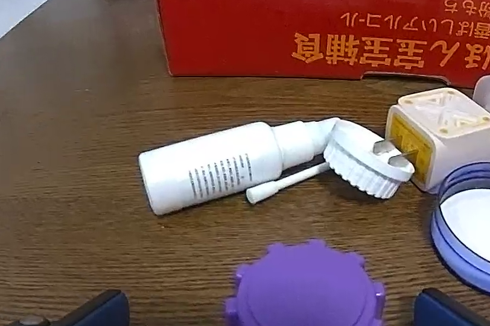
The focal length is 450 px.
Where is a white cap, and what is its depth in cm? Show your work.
Position in the image: (357, 153)
Edges: (329, 138), (402, 182)
Apparent size = √((402 − 329)² + (182 − 138)²) = 85 px
True size ≈ 3.7 cm
Distance = focal length × true size ÷ apparent size = 450 × 3.7 ÷ 85 = 19.6 cm
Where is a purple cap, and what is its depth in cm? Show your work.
Position in the image: (303, 314)
Edges: (225, 319), (382, 308)
Apparent size = √((382 − 225)² + (319 − 308)²) = 157 px
True size ≈ 5.2 cm
Distance = focal length × true size ÷ apparent size = 450 × 5.2 ÷ 157 = 14.9 cm
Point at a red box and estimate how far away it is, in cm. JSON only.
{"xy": [300, 4], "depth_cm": 26.0}
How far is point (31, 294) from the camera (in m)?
0.165
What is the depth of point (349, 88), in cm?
28.6
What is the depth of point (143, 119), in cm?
26.8
